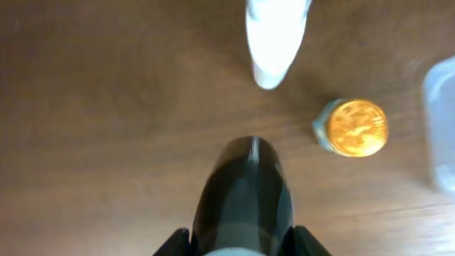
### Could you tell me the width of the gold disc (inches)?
~1.6 inches

